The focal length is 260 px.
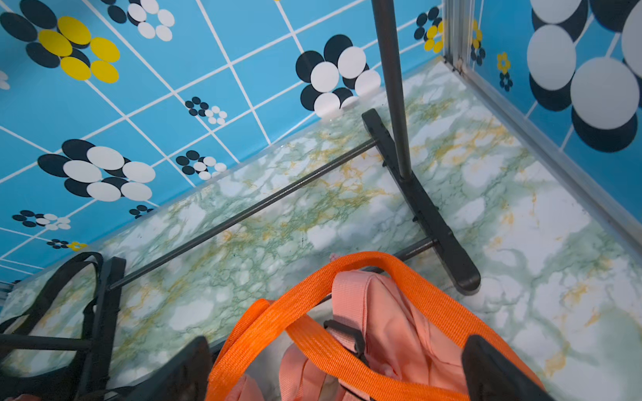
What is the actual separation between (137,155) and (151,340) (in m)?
0.330

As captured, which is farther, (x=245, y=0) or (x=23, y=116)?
(x=23, y=116)

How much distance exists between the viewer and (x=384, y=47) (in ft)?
0.709

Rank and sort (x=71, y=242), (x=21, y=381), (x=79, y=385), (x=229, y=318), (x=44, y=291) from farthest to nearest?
(x=71, y=242) → (x=44, y=291) → (x=21, y=381) → (x=79, y=385) → (x=229, y=318)

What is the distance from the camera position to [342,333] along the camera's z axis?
21.5 cm

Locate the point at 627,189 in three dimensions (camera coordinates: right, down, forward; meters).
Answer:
(0.367, -0.012, 0.297)

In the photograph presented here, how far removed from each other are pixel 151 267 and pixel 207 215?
0.411 ft

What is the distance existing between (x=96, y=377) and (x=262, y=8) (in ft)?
1.935

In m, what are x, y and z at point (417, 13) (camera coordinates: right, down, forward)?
(0.174, -0.312, 0.461)

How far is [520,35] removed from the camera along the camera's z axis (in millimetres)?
367

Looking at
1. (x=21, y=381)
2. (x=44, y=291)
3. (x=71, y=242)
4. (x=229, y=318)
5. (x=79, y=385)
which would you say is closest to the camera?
(x=229, y=318)

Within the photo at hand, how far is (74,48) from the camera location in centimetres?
39.4

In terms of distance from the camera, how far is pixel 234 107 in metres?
0.512

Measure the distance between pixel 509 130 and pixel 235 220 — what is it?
1.482ft

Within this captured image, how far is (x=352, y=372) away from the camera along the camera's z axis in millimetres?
206

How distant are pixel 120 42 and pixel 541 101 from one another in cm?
63.1

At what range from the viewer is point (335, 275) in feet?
0.829

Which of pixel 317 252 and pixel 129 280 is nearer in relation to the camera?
pixel 317 252

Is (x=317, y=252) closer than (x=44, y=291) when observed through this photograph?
Yes

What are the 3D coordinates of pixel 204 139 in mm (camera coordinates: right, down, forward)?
(-238, -118, 548)

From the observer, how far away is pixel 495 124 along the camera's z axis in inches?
14.99

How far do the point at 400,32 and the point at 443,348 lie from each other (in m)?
0.485

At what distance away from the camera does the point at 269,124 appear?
0.557 m
